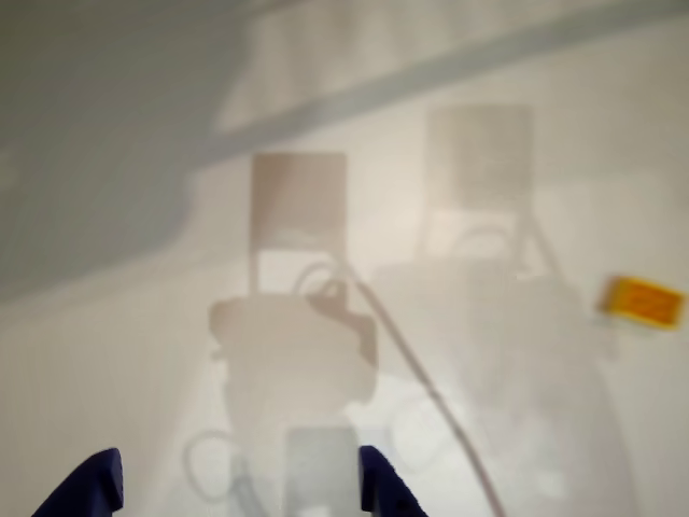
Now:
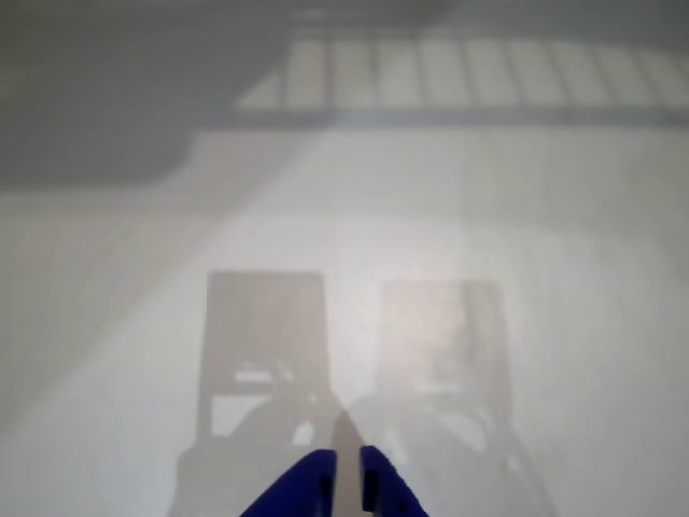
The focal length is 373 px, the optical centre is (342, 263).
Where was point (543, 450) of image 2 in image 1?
[584, 375]
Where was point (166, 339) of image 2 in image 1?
[268, 351]
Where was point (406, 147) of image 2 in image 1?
[420, 117]
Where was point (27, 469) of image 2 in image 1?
[207, 460]
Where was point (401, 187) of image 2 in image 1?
[424, 165]
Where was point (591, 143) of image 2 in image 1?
[613, 61]
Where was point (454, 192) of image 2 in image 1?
[477, 156]
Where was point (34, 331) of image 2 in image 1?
[169, 366]
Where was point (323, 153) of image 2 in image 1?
[342, 147]
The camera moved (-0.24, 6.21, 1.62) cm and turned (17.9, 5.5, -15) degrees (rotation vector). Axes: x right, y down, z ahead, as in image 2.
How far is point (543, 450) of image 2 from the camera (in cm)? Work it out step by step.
Match in image 1: (584, 375)
Lens distortion: small
Corrected for the turn = (584, 375) rotated by (-17.9, -5.5, 15) degrees = (518, 575)
Shift in y = 575 − 450 = 125 px
Pixels from centre = 575 − 263 = 312 px
Depth = (focal length × move down − pixels from centre × move ahead) ÷ shift = (373 × 6.21 − 312 × 1.62) ÷ 125 = (2316.33 − 505.44) ÷ 125 = 1810.89 ÷ 125 = 14.5 cm
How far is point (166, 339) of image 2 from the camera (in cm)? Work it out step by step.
Match in image 1: (268, 351)
Lens distortion: small
Corrected for the turn = (268, 351) rotated by (-17.9, -5.5, 15) degrees = (177, 459)
Shift in y = 459 − 339 = 120 px
Pixels from centre = 459 − 263 = 196 px
Depth = (focal length × move down − pixels from centre × move ahead) ÷ shift = (373 × 6.21 − 196 × 1.62) ÷ 120 = (2316.33 − 317.52) ÷ 120 = 1998.81 ÷ 120 = 16.7 cm
